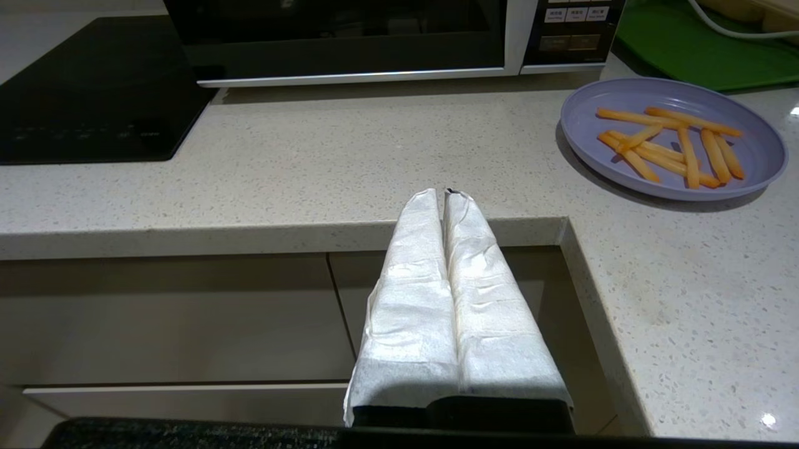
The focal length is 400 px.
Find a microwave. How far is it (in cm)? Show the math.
Position in the image: (259, 42)
Endpoints: (183, 43), (611, 43)
Apparent size = 611 - 183 = 428 px
Physical size ≈ 47.4 cm
Distance from the camera = focal length * physical size / apparent size = 400 * 47.4 / 428 = 44.3 cm
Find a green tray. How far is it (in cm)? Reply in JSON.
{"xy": [708, 60], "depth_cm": 51.7}
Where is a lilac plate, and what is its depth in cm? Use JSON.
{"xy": [628, 94], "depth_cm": 43.9}
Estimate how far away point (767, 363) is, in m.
0.25
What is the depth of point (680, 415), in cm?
23.2
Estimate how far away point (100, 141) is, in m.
0.46
